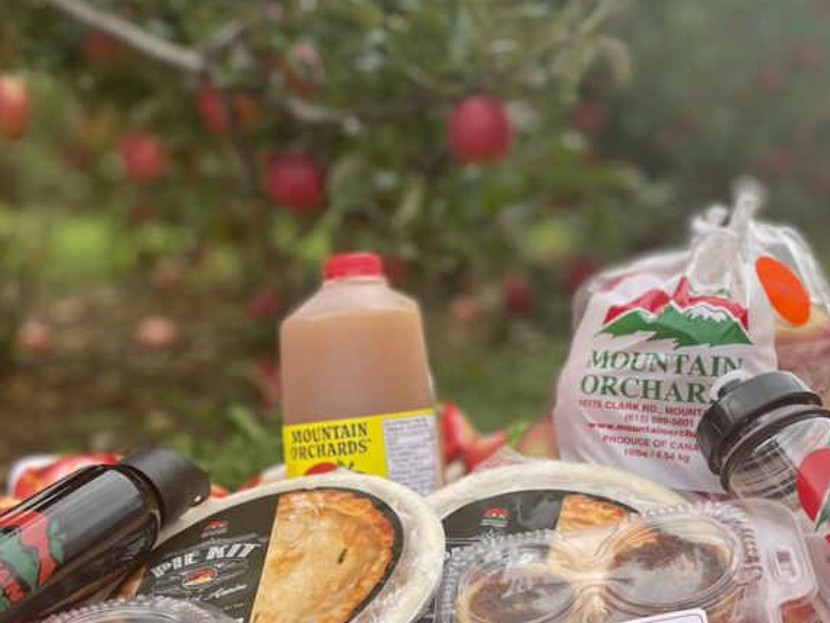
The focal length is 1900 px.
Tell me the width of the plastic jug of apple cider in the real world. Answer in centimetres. 8.7
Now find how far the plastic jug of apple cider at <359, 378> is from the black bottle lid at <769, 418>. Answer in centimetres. 25.9
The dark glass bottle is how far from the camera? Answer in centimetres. 96.3
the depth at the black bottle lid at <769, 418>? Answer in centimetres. 99.3
